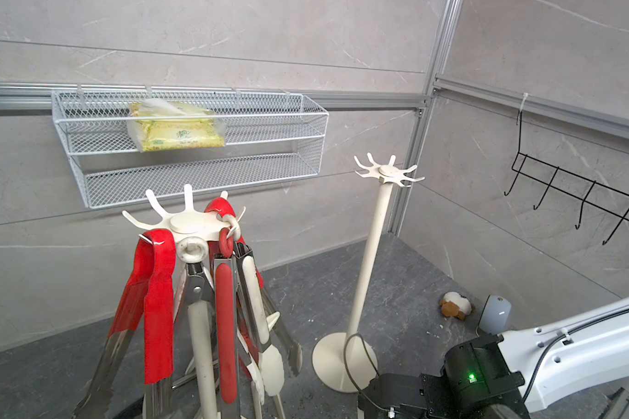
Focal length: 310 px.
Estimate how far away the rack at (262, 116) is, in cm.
50.5
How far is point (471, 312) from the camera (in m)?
0.83
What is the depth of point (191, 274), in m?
0.25
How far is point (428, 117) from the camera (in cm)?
93.6
